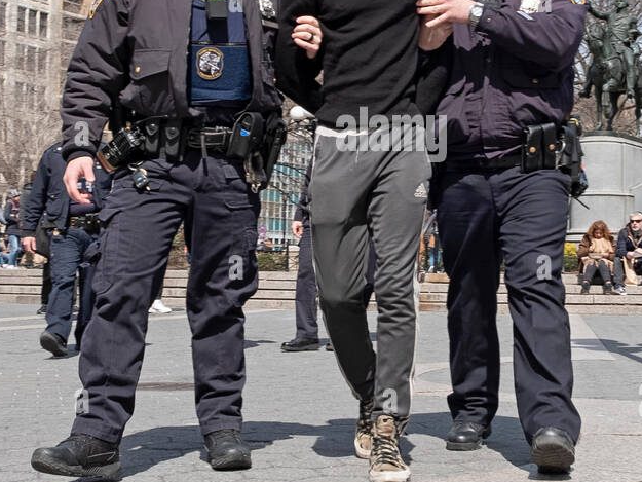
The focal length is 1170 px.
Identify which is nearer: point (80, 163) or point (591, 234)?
point (80, 163)

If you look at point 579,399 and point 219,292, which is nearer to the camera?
point 219,292

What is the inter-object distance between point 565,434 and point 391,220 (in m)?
0.98

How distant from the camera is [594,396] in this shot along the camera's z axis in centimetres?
692

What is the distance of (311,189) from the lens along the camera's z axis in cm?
429

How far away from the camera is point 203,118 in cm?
443

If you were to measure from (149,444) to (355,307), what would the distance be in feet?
4.27

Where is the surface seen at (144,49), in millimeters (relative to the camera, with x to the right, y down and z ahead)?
(-660, -716, 4389)

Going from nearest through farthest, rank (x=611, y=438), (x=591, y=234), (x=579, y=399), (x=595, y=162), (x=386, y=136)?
1. (x=386, y=136)
2. (x=611, y=438)
3. (x=579, y=399)
4. (x=591, y=234)
5. (x=595, y=162)

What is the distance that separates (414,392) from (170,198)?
295 centimetres

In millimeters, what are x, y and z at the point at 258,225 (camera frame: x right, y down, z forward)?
(-246, -62, 4635)

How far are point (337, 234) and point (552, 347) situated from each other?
91 centimetres

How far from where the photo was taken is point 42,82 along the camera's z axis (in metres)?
56.9

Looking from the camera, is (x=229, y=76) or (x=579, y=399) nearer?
(x=229, y=76)

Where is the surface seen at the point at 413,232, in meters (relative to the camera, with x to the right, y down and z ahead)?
(0.34, -0.03, 4.30)

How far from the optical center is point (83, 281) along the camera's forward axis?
34.3 ft

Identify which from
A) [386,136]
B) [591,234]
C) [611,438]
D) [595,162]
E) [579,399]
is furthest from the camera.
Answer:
[595,162]

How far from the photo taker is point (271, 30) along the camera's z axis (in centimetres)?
452

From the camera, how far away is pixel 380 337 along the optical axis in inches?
170

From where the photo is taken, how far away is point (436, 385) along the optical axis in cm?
726

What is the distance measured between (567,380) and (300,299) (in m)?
6.92

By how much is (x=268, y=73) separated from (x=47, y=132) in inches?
1996

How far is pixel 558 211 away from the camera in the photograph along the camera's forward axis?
4426 millimetres
